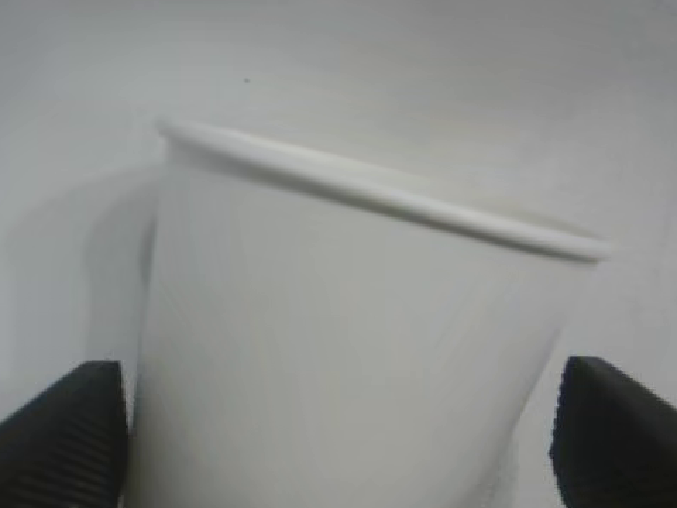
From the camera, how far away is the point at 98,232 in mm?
143

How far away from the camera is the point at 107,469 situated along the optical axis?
110 millimetres

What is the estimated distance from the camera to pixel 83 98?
14.1 cm

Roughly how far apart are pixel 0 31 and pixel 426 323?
4.23 inches

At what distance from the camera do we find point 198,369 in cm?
9.1

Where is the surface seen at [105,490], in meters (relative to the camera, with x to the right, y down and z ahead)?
(-0.036, 0.036, 0.109)

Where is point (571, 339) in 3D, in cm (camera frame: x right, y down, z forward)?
(4.8, 1.8, 14.6)

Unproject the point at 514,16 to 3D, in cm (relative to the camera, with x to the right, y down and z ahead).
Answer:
(3.5, -4.7, 14.1)

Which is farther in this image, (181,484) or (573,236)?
(573,236)

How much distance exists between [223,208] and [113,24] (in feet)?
0.24

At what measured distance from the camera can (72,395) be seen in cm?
10.1

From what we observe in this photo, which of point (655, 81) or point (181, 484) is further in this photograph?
point (655, 81)

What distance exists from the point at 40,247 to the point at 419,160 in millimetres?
78

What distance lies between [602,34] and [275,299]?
0.10m

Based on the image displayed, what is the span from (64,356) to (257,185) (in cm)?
8.3

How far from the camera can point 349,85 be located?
14.2 cm

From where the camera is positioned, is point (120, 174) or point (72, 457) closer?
point (72, 457)

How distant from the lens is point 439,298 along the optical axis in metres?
0.09

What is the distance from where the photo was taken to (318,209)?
81 millimetres

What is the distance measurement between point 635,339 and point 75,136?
0.397 feet

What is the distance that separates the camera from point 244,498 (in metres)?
0.09
